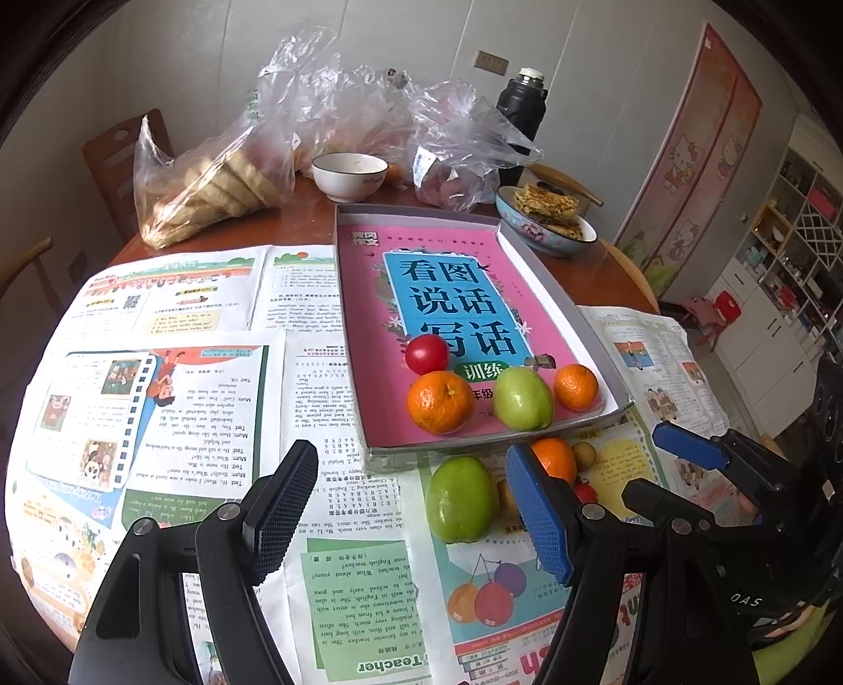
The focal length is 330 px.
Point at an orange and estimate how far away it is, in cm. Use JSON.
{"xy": [440, 400], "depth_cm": 19.3}
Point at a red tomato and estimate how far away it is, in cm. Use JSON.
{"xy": [425, 355], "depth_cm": 22.6}
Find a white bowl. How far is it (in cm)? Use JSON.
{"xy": [346, 177], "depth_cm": 38.3}
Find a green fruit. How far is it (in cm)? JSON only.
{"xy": [461, 498], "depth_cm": 16.4}
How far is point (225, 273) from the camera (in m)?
0.292
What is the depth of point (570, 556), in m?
0.061
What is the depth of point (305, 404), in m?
0.220
